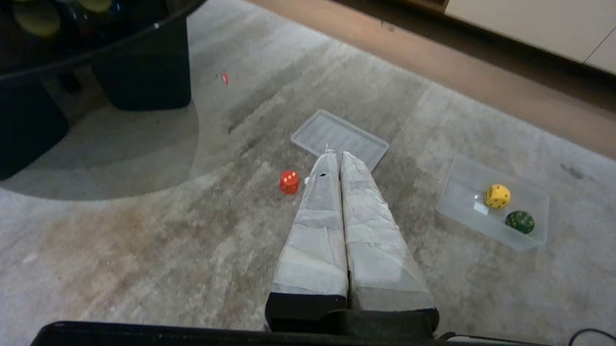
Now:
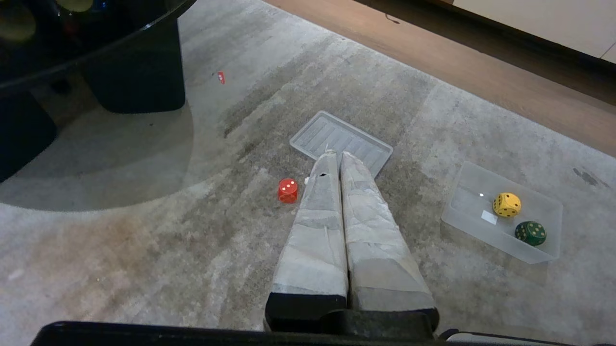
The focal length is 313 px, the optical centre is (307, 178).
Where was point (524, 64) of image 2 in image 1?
[513, 69]
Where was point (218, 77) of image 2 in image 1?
[222, 78]
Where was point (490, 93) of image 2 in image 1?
[480, 95]
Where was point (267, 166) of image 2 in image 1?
[269, 160]
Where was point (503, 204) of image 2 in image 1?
[494, 195]
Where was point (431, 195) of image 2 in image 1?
[426, 188]
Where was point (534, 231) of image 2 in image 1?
[523, 220]
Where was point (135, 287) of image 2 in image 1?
[144, 271]
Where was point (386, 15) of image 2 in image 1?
[381, 23]
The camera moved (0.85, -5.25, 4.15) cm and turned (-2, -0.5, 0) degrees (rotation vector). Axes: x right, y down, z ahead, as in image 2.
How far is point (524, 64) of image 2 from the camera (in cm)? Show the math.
Match in image 1: (513, 69)
Lens distortion: small
With the camera's turn undone = (513, 69) rotated by (2, 0.5, 0) degrees = (520, 56)
Shift in y = 56 - 64 = -8 px, too small to triangulate
Depth by eye: about 130.4 cm
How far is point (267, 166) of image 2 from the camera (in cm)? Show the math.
Match in image 1: (269, 160)
Lens distortion: small
With the camera's turn undone = (269, 160) rotated by (2, 0.5, 0) degrees = (272, 149)
Shift in y = 149 - 166 = -17 px
Pixels from centre = 149 - 178 = -29 px
Depth = (focal length * move down - pixels from centre * move ahead) / shift = (313 * (-5.25) - (-29) * 4.15) / (-17) = (-1643.25 - (-120.35)) / (-17) = -1522.9 / (-17) = 89.6 cm
